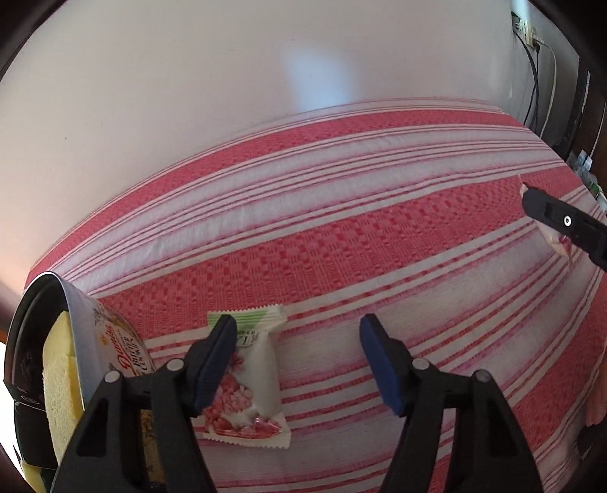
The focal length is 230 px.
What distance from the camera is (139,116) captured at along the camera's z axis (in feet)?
0.773

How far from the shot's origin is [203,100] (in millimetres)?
260

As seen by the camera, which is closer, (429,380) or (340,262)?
(429,380)

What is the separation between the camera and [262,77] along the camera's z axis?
0.851ft

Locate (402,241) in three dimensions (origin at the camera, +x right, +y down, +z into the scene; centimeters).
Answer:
(7.2, -1.2, 15.0)

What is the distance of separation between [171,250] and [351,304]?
0.500 feet

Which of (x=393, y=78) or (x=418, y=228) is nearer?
(x=418, y=228)

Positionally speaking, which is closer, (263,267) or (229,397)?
(229,397)

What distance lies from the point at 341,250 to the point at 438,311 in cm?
7.6

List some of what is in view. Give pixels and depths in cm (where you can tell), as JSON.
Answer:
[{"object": "round cookie tin", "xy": [114, 341]}, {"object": "desk", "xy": [342, 212], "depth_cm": 17.2}, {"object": "yellow sponge", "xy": [61, 383]}, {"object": "green-topped snack packet", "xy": [258, 364], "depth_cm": 10.6}]

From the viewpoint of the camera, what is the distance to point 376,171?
0.625 ft

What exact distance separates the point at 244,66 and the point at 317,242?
0.283 m

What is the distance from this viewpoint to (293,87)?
0.285 meters

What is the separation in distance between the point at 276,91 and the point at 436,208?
0.285 m

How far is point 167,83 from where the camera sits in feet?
0.710

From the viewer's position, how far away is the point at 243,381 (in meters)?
0.102

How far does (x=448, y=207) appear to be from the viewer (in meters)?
0.158

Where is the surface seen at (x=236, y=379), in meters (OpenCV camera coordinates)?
(-0.031, 0.060, 0.103)
